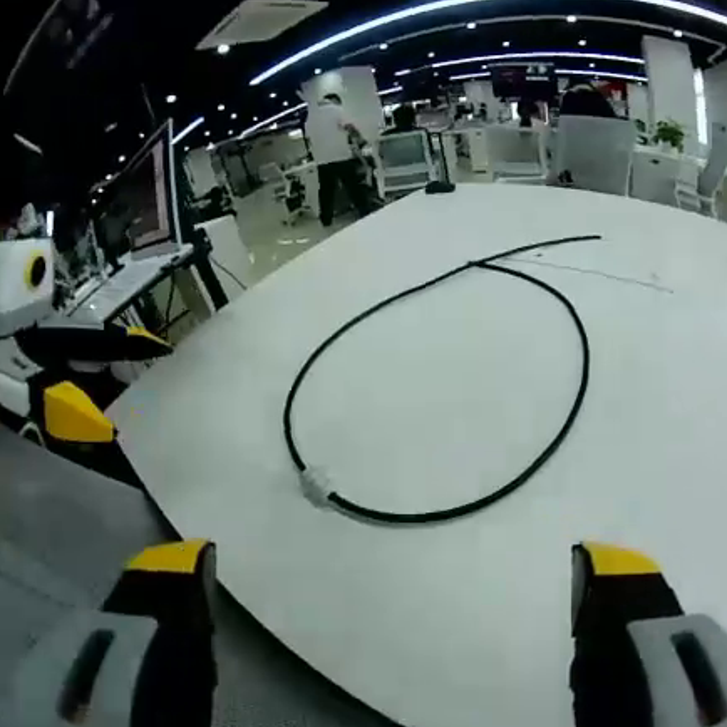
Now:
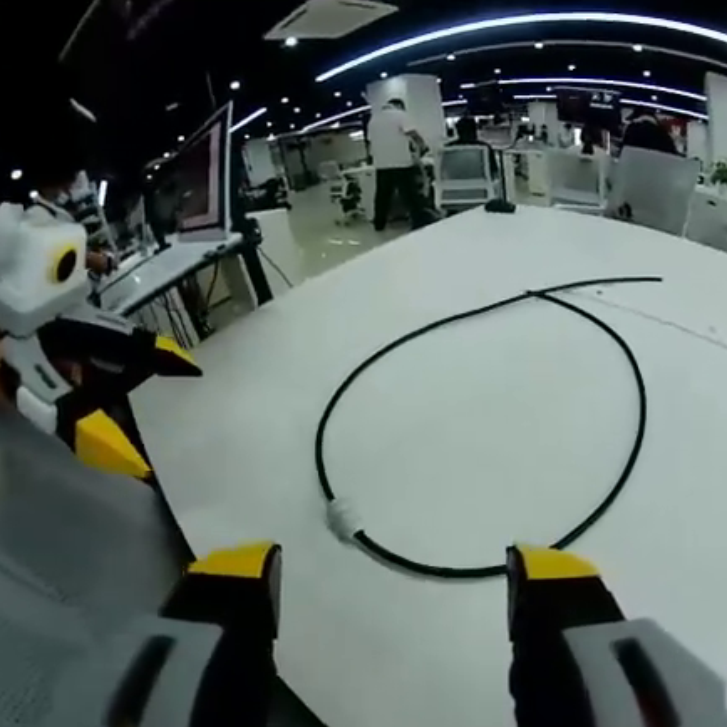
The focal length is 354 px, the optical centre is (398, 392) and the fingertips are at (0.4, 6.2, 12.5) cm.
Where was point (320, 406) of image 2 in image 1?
[285, 390]
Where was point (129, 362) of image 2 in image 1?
[103, 359]
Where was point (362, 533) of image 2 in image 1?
[334, 494]
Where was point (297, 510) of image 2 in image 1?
[272, 484]
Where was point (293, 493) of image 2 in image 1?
[268, 470]
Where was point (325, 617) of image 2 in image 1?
[310, 577]
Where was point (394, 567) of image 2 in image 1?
[369, 520]
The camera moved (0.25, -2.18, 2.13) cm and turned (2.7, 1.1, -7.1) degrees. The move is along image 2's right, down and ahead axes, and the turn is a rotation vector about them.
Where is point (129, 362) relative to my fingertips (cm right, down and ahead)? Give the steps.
In image 1: (103, 359)
Lens distortion: too large to triangulate
Depth by eye ≈ 21.4 cm
Right of the camera ≈ -20.7 cm
Down from the camera ≈ -2.3 cm
Offset = (right, down, depth) - fingertips = (-20.7, -2.3, 21.4) - (0.4, 6.2, 12.5) = (-21.1, -8.5, 8.9) cm
Between the fingers? no
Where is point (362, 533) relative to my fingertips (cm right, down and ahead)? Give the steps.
In image 1: (334, 494)
Lens distortion: too large to triangulate
Depth by eye ≈ 24.3 cm
Right of the camera ≈ -2.7 cm
Down from the camera ≈ 10.3 cm
Offset = (right, down, depth) - fingertips = (-2.7, 10.3, 24.3) - (0.4, 6.2, 12.5) = (-3.1, 4.1, 11.8) cm
Between the fingers? no
